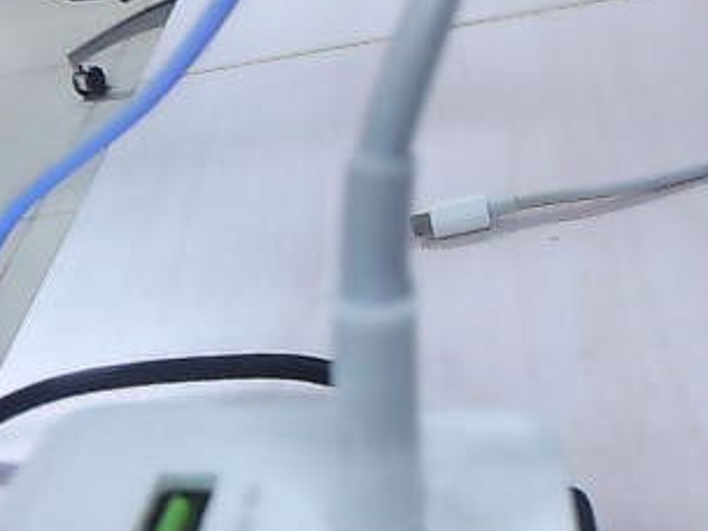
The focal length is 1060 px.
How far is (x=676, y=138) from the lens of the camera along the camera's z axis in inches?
14.45

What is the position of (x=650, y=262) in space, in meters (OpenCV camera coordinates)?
(0.091, -0.001, 0.323)

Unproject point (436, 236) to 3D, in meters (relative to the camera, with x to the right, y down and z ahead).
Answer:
(0.028, -0.010, 0.358)

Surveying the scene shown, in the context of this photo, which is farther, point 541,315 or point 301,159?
point 301,159

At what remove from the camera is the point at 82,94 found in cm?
237.0

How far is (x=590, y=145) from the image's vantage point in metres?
0.378

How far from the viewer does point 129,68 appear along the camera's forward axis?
7.917 feet

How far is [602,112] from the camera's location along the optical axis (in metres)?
0.392

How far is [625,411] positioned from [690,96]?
0.506 feet

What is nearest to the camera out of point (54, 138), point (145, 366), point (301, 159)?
point (145, 366)

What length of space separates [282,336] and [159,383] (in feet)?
0.161

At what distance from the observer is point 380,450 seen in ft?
0.257

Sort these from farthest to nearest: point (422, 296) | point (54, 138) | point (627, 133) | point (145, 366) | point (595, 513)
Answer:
point (54, 138) > point (627, 133) > point (422, 296) > point (145, 366) > point (595, 513)

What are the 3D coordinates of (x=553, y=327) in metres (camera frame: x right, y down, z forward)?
(0.059, 0.018, 0.312)

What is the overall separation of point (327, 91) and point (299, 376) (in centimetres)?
19.5

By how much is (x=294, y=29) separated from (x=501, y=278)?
0.749 ft

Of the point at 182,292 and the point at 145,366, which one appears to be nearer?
the point at 145,366

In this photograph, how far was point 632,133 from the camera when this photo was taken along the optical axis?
376 millimetres

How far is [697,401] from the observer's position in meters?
0.277

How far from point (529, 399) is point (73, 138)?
206.1 cm

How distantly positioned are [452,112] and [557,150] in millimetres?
55

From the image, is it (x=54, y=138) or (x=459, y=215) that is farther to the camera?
(x=54, y=138)

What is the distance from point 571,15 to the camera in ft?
1.498
